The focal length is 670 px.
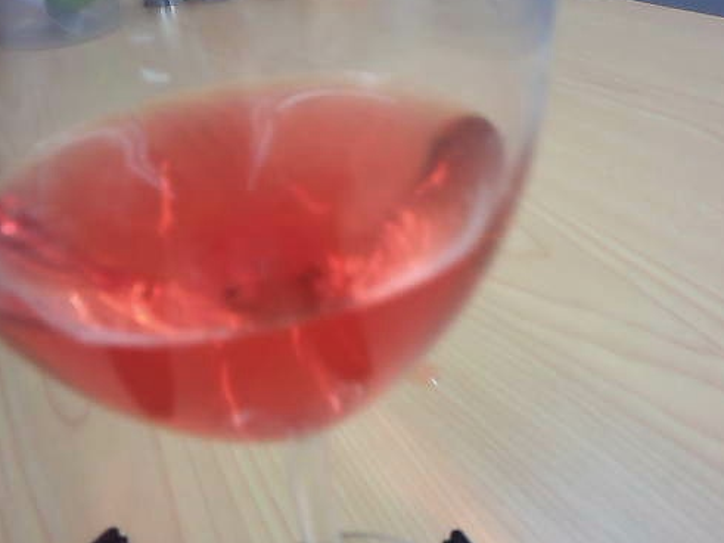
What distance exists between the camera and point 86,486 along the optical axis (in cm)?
21.6

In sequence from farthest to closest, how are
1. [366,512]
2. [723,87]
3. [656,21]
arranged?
[656,21] > [723,87] > [366,512]

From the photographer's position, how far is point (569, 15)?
650 millimetres

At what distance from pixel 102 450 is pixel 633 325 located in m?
0.20

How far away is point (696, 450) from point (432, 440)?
82mm

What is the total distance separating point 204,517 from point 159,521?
1.3 cm

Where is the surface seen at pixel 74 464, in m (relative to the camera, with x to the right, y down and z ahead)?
(-0.097, 0.065, 0.225)

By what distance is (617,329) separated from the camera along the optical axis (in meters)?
0.26

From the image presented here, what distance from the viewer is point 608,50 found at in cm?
55.0

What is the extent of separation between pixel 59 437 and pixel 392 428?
118mm

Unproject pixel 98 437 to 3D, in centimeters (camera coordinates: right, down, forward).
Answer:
(-9.3, 5.8, 23.4)

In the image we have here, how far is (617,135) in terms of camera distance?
414 mm

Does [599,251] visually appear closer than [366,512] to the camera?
No

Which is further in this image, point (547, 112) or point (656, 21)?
point (656, 21)

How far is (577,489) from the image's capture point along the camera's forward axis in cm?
20.3

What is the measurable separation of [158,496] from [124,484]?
14mm

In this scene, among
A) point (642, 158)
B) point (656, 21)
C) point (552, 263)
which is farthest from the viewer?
point (656, 21)

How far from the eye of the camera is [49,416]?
244 millimetres

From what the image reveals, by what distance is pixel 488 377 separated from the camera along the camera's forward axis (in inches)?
9.68

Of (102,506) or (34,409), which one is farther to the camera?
(34,409)

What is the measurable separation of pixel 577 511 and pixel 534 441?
2.8 centimetres

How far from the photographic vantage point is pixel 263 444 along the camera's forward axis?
0.23 metres

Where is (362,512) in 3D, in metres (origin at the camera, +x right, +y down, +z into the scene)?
(0.000, 0.073, 0.201)
